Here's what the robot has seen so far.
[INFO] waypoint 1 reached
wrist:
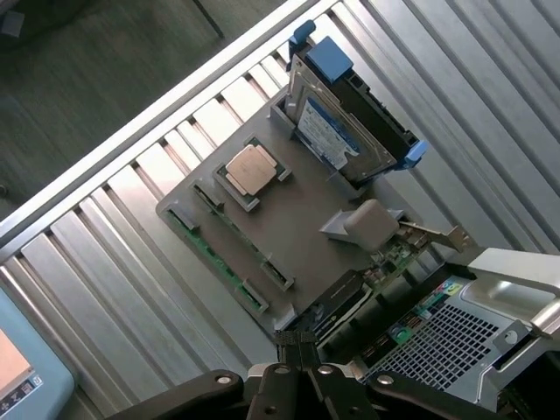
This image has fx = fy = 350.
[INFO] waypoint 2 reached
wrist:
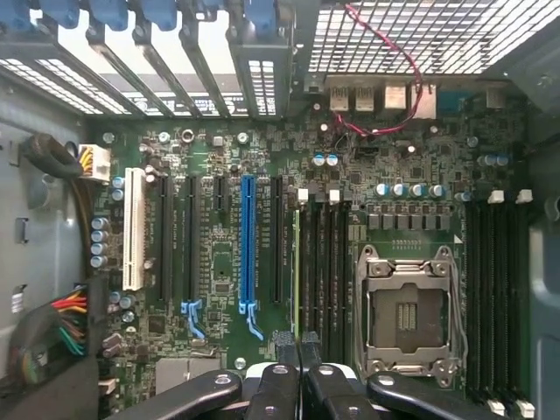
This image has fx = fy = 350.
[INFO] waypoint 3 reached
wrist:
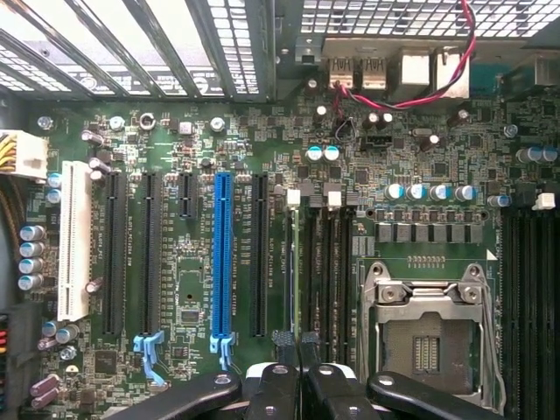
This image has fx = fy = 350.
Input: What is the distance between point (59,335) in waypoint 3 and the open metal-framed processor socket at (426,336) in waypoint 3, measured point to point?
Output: roughly 20.4 cm
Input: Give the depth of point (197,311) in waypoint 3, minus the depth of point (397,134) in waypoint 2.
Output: -6.0 cm
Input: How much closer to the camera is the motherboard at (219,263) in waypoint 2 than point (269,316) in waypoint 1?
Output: 11.6 cm
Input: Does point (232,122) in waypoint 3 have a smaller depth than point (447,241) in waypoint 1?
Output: yes
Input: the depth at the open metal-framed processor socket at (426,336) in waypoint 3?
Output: roughly 19.3 cm
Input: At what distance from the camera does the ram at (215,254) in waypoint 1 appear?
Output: roughly 36.3 cm
